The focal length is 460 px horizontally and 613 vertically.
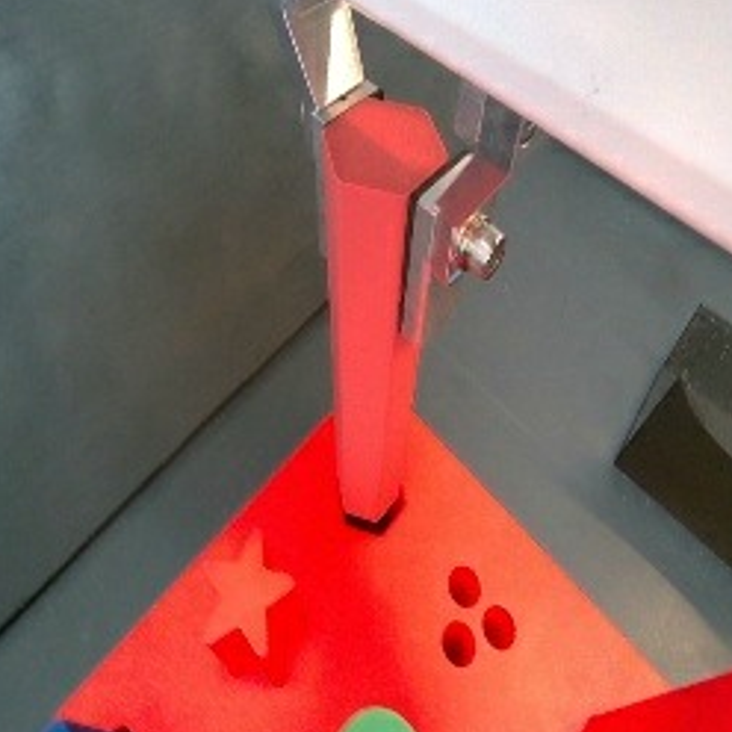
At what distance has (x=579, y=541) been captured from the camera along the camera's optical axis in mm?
284

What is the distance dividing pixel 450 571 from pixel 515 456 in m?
0.107

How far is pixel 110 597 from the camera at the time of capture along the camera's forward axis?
0.846ft

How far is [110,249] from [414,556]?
0.216 meters

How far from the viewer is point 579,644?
0.691ft

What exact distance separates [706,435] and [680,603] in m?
0.078

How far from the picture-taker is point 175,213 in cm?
28.6

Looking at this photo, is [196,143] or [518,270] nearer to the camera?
[196,143]

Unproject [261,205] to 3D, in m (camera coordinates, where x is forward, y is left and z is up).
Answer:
(0.318, 0.073, 0.083)

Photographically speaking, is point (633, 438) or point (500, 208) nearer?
point (633, 438)

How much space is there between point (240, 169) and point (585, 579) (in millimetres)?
291

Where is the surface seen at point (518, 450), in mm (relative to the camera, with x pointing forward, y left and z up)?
(310, -101, -42)

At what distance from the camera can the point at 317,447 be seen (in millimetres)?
250

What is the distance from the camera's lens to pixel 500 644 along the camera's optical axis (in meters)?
0.225

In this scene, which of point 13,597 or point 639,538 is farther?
point 639,538

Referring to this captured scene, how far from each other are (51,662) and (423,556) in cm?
20.4

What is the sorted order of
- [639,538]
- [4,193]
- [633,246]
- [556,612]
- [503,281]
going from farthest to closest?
[633,246] → [503,281] → [639,538] → [4,193] → [556,612]

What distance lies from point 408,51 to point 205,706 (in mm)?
376

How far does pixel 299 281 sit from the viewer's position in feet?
1.105

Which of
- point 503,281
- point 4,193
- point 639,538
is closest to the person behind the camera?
point 4,193

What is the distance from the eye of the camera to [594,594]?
0.887 ft

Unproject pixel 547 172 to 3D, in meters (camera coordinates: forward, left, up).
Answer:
(0.442, -0.172, 0.138)

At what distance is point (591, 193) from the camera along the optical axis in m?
0.431
